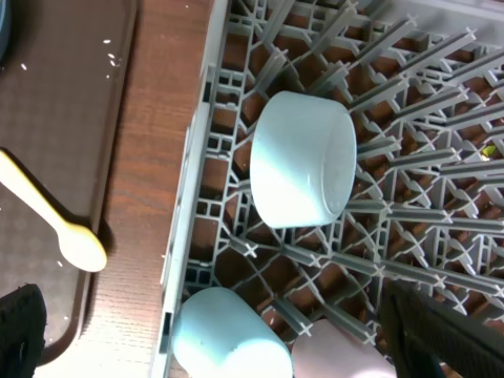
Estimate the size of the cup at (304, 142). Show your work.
True size ≈ 10.1 cm
Edges: (297, 226), (309, 95)
Size in pixels = √((309 − 297)² + (226 − 95)²) = 132 px
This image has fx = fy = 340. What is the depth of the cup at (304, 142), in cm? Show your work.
Distance = focal length × true size ÷ size in pixels = 340 × 10.1 ÷ 132 = 26.0 cm
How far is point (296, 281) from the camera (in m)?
0.347
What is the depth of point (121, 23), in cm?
35.6
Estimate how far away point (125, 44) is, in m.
0.354
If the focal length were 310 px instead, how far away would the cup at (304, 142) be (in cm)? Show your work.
Distance = focal length × true size ÷ size in pixels = 310 × 10.1 ÷ 132 = 23.7 cm
